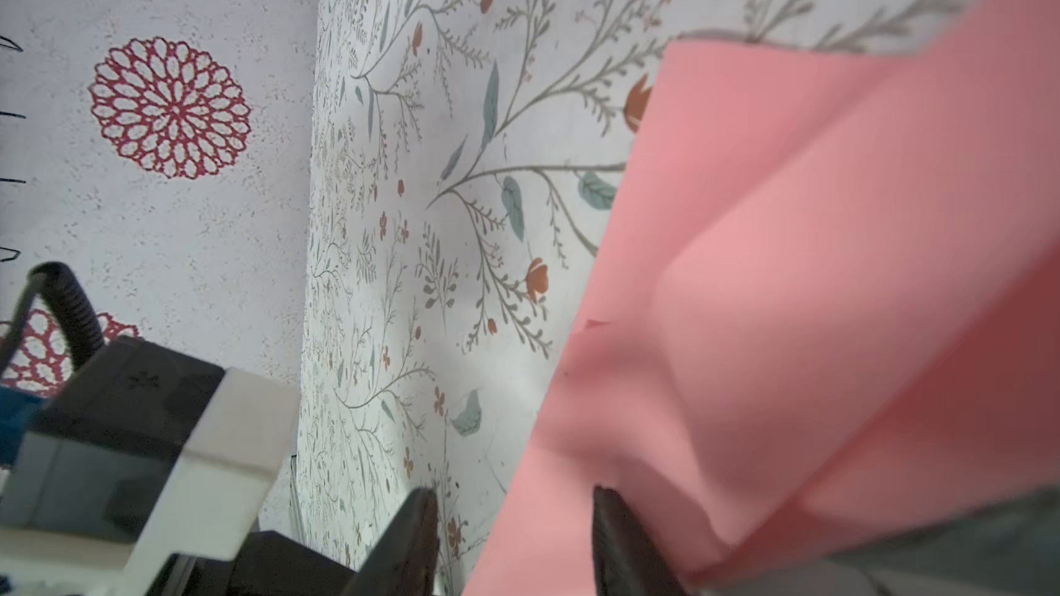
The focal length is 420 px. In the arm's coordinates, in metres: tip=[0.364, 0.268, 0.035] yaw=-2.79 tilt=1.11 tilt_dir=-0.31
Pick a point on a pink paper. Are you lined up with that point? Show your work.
Pink paper: at (835, 365)
Spot straight below the gripper: (570, 497)
Error right in the image ≈ 0.059 m
Error up in the image ≈ 0.035 m
Image right, in the arm's axes = (cos(yaw), sin(yaw)) = (cos(-2.79), sin(-2.79)) = (-0.939, -0.344)
Image up, in the arm's axes = (-sin(yaw), cos(yaw)) = (0.344, -0.939)
Move = error right · image right + error up · image up = 0.059 · (-0.939, -0.344) + 0.035 · (0.344, -0.939) = (-0.043, -0.053) m
Target = tip + move = (0.364, 0.268) + (-0.043, -0.053) = (0.321, 0.215) m
Distance to move = √((-0.043)² + (-0.053)²) = 0.068 m
Lined up (within 0.02 m)? 0.068 ≥ 0.02, so no
